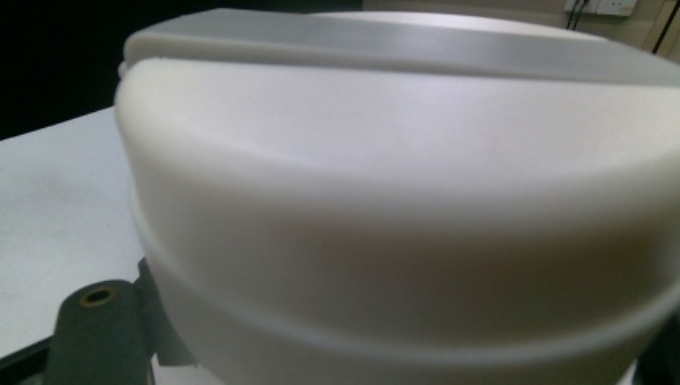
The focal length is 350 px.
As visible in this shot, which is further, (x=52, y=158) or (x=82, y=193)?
(x=52, y=158)

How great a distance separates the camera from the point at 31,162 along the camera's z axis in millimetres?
316

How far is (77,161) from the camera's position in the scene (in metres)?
0.315

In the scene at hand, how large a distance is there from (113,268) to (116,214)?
0.058 meters

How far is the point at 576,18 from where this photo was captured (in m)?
1.087

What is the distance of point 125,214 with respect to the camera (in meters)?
0.253

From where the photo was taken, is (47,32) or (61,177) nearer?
(61,177)

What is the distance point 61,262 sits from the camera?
8.49 inches

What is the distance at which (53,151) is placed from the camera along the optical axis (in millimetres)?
331

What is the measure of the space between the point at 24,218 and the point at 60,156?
0.313 ft

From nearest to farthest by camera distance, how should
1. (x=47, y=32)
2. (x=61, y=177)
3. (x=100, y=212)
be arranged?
(x=100, y=212), (x=61, y=177), (x=47, y=32)

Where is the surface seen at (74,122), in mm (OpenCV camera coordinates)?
(-295, -77, 385)

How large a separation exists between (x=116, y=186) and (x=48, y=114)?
0.586m

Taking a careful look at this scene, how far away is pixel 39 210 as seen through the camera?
0.846 feet

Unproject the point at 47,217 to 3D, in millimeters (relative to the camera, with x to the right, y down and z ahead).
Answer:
(-213, 18, 252)

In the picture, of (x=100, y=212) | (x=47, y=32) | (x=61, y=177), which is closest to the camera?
(x=100, y=212)

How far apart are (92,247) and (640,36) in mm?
1442

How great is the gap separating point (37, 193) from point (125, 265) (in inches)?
5.30

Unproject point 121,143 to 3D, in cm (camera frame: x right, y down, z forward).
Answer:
(-21.6, -4.8, 34.2)

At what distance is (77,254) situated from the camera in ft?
0.726

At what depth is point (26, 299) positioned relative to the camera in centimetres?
19.4

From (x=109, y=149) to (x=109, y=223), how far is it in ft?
0.396
